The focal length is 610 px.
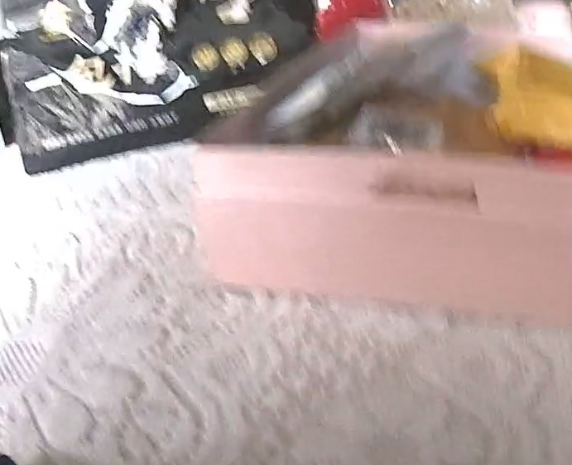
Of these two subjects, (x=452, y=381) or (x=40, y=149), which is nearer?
(x=452, y=381)

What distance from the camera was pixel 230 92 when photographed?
425mm

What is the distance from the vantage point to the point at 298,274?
25.7 centimetres

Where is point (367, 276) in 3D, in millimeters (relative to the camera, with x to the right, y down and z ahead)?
(32, 17, 242)

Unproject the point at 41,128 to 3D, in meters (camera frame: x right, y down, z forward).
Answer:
(-0.188, -0.083, 0.442)

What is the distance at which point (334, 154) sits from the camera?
223 millimetres

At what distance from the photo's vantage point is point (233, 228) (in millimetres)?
259

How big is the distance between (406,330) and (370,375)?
28 mm

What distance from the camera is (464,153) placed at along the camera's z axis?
0.237 m

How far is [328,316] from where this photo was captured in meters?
0.249

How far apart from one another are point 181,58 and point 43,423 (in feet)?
0.901

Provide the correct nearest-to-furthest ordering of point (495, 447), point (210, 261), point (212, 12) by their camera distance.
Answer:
point (495, 447) < point (210, 261) < point (212, 12)

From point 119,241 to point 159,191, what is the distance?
0.052 metres

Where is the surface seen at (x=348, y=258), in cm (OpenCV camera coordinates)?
(2.4, 1.0, 24.1)

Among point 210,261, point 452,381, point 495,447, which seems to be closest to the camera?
point 495,447

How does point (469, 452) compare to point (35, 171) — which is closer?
point (469, 452)

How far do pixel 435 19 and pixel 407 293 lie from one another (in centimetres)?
76.2

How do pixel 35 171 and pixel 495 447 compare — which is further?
pixel 35 171

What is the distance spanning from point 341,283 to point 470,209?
0.065 meters

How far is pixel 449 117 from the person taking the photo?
0.248m

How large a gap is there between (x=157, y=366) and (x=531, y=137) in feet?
0.593

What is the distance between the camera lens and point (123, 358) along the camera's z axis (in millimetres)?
253

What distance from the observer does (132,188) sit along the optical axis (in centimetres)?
39.4
